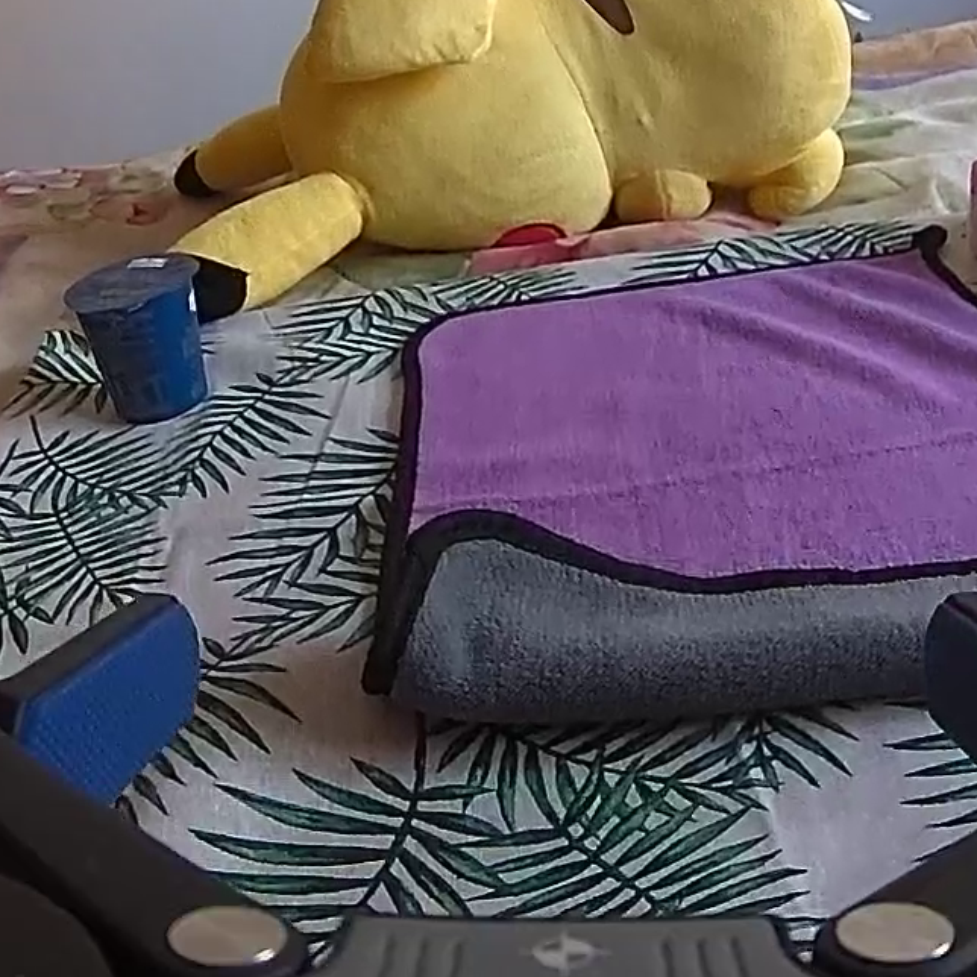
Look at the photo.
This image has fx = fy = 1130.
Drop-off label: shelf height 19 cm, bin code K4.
Operator: how long is the thing, the blue cup located at (x=140, y=331)
Measure in cm. A rough figure will do.
Robot: ~8 centimeters
Operator: Which of the yellow plush toy located at (x=560, y=81) and the towel located at (x=756, y=414) is at the front, depth-wise?
Robot: the towel
Operator: Estimate the camera's range to the blue cup located at (x=140, y=331). Measure in cm. A rough figure will do.
Robot: ~50 centimeters
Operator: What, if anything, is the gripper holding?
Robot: Nothing
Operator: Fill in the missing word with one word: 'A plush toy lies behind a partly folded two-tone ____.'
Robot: Towel
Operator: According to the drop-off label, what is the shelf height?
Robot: The shelf height is 19 cm.
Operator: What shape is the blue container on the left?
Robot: A tapered cylinder, wider at the top
